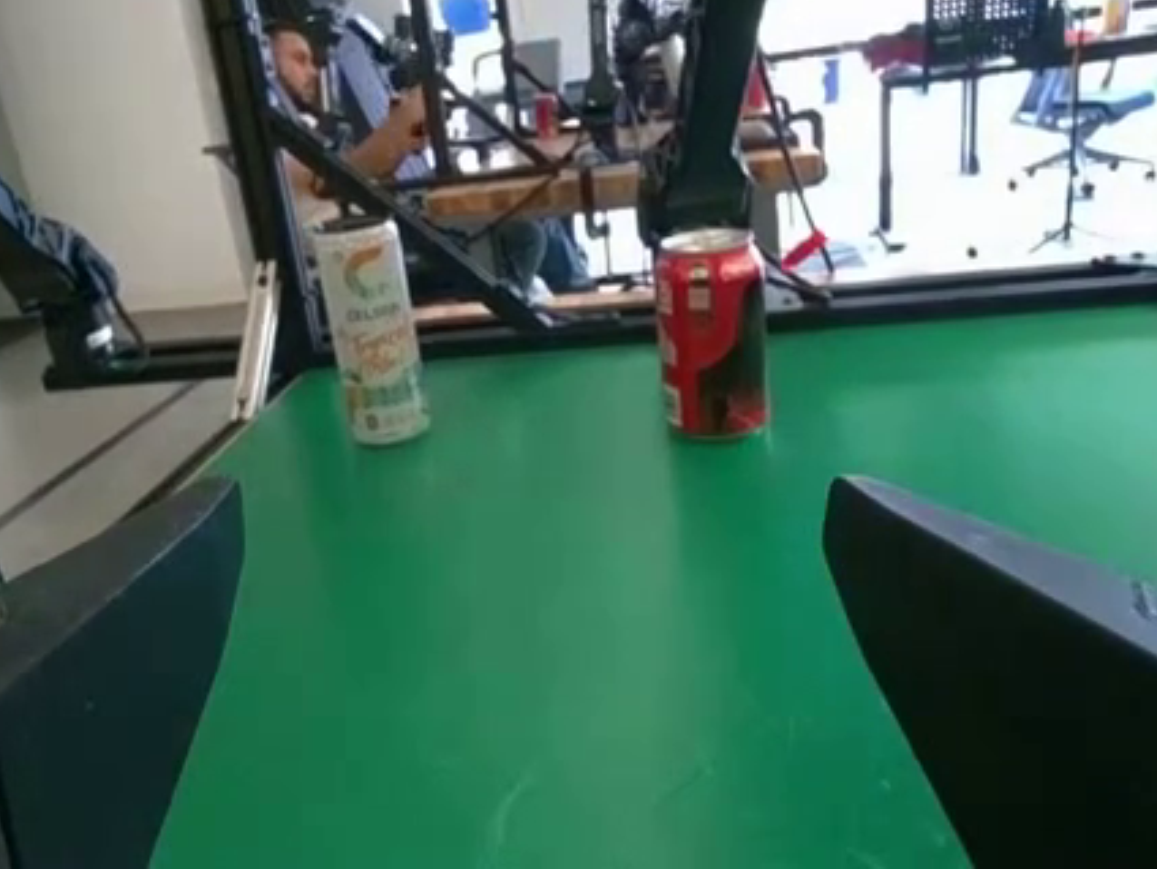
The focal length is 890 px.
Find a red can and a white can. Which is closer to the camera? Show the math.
Red can: pixel (709, 273), depth ≈ 52.5 cm
White can: pixel (363, 284), depth ≈ 60.4 cm
Compare the depths: 52.5 < 60.4
Answer: red can
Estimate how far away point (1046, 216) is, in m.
3.396
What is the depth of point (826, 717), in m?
0.329
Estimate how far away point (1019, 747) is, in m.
0.076
